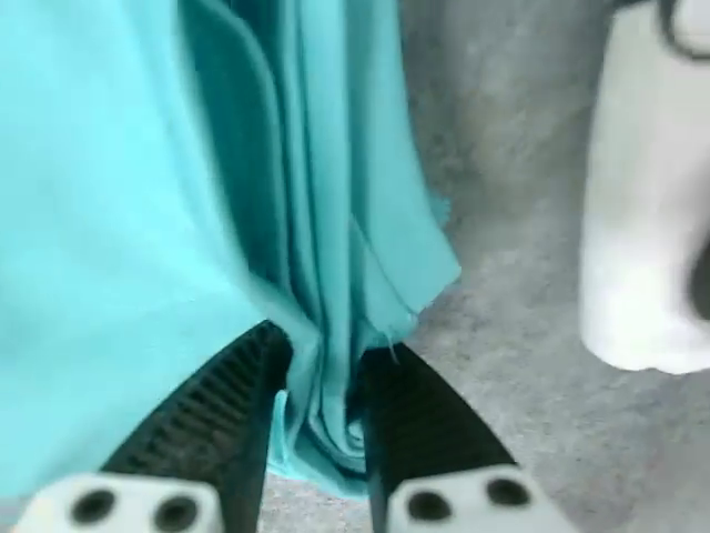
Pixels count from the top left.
What's the depth to the spot at (165, 108)? Answer: 4.0 in
Which one is closer up, the spot at (700, 414) or the spot at (356, 373)? Answer: The spot at (356, 373)
In terms of depth, which comes first from the camera: the spot at (578, 275) or the spot at (523, 36)? Answer: The spot at (523, 36)
Which object has the greater depth, the spot at (477, 314) or the spot at (323, 20)? Answer: The spot at (477, 314)
So how far is the spot at (356, 373) from the spot at (700, 414)? Answer: 5.7 in
